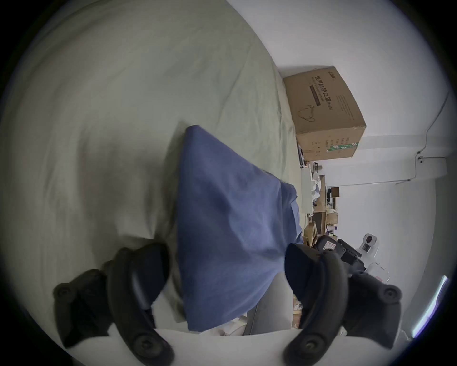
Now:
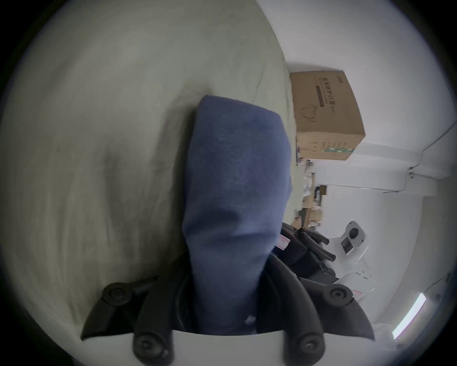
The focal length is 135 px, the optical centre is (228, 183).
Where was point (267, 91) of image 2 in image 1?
[246, 91]
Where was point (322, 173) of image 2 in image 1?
[331, 174]
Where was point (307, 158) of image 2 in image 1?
[313, 160]
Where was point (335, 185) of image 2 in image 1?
[346, 185]
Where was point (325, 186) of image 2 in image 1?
[337, 188]
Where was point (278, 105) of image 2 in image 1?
[264, 104]
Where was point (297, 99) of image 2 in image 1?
[293, 101]
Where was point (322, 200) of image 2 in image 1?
[336, 203]
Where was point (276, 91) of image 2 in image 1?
[260, 92]
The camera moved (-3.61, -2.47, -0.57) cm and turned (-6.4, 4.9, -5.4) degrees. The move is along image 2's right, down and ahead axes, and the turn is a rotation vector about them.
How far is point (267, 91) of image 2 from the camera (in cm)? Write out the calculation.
Same point in image 1: (246, 91)
Lens distortion: too large to triangulate
Estimated depth ≈ 19.5 cm
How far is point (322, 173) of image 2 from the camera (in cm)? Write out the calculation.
Same point in image 1: (331, 174)
Lens distortion: too large to triangulate
Estimated depth ≈ 258.0 cm
